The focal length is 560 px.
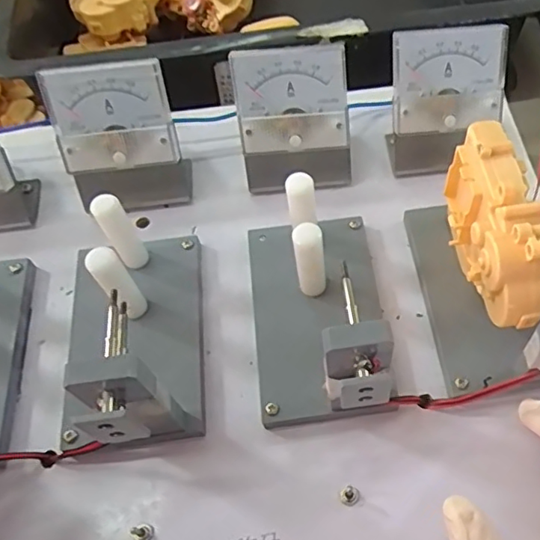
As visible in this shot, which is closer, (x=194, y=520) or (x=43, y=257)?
(x=194, y=520)

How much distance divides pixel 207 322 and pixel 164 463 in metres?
0.076

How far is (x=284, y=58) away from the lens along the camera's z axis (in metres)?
0.320

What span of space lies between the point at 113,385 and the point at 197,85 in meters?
0.273

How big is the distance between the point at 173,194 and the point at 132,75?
0.226 feet

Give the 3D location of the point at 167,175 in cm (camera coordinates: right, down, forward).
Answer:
(-5.8, -5.5, 34.6)

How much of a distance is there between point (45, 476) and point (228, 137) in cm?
23.0

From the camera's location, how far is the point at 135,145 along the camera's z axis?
0.337 meters

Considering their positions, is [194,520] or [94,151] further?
[94,151]

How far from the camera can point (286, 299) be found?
307 mm

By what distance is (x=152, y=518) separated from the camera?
0.871 ft

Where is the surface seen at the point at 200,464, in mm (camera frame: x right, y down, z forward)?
(-34, 96, 277)

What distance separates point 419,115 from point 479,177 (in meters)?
0.084

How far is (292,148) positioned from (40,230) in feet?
0.527

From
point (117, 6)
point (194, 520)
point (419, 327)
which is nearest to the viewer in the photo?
point (194, 520)

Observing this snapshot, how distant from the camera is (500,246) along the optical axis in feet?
0.763

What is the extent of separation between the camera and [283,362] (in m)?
0.288

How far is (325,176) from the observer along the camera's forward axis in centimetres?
35.3

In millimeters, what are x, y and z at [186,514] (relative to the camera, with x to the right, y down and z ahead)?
(-39, 115, 265)

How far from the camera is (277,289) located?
31.3 cm

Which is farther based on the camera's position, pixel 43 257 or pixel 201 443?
pixel 43 257

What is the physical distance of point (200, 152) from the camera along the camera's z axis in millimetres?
380

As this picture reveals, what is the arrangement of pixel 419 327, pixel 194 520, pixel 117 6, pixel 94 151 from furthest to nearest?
1. pixel 117 6
2. pixel 94 151
3. pixel 419 327
4. pixel 194 520
